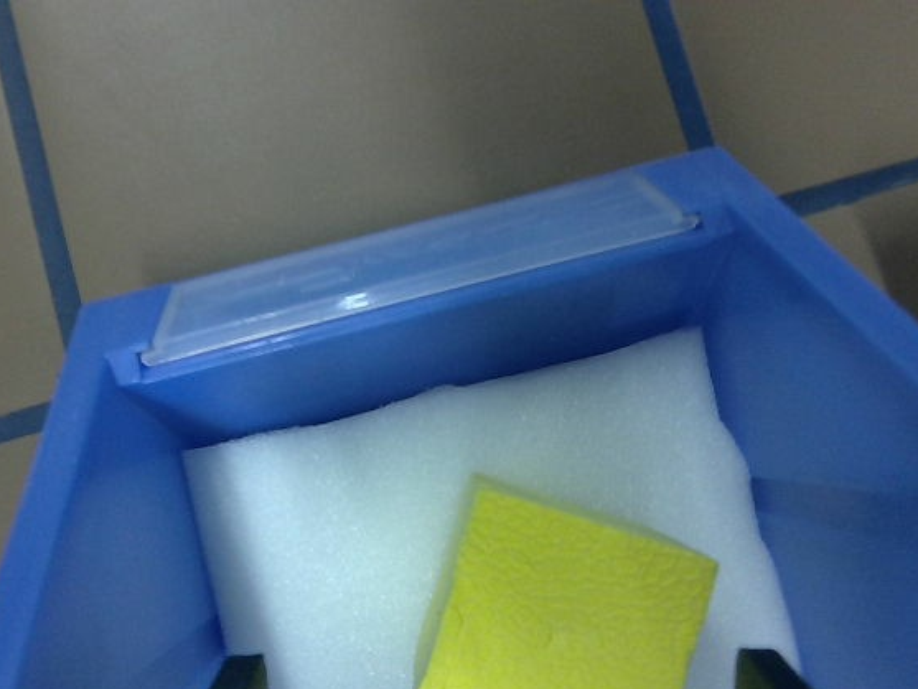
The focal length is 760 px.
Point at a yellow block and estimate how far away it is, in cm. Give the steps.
Position in the image: (564, 650)
Opposite edges: (444, 610), (686, 678)
Span in pixels = √((686 - 444)² + (678 - 610)²) = 251 px
Actual span ≈ 6.0 cm
Depth = focal length · actual span / span in pixels = 760 · 6.0 / 251 = 18.2 cm
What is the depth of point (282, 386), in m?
0.230
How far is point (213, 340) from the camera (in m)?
0.212
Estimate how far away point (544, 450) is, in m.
0.247
